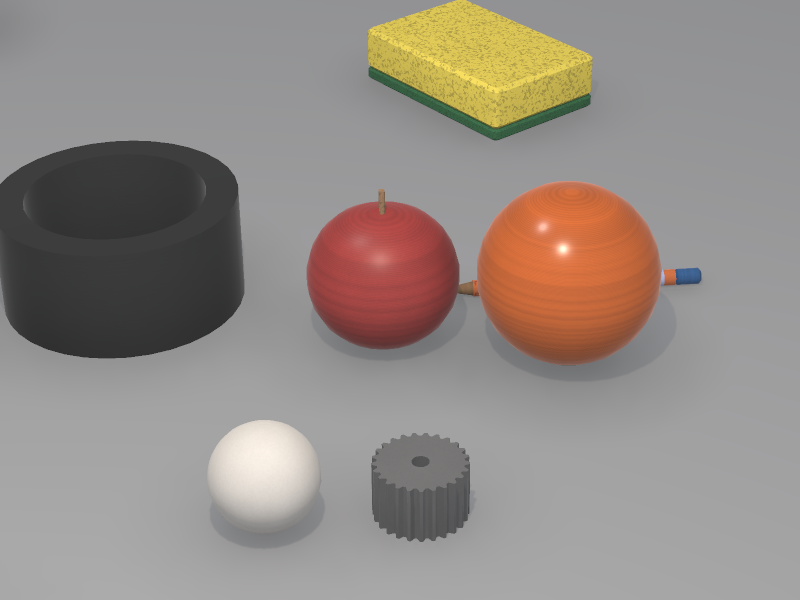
the sponge at [480, 68] z distance from camera: 89.6 centimeters
depth separation the gear at [420, 487] to the spot at pixel [61, 324]: 10.7 centimeters
the spot at pixel [203, 170] depth (from camera): 76.0 centimeters
the spot at pixel [500, 6] distance from lens: 104.2 centimeters
farther from lens, the spot at pixel [214, 493] or the spot at pixel [754, 211]: the spot at pixel [754, 211]
the ball at [569, 273] distance from viewpoint: 66.8 centimeters
depth reading for the spot at pixel [496, 29]: 93.9 centimeters
the spot at pixel [207, 445] camera depth: 67.0 centimeters
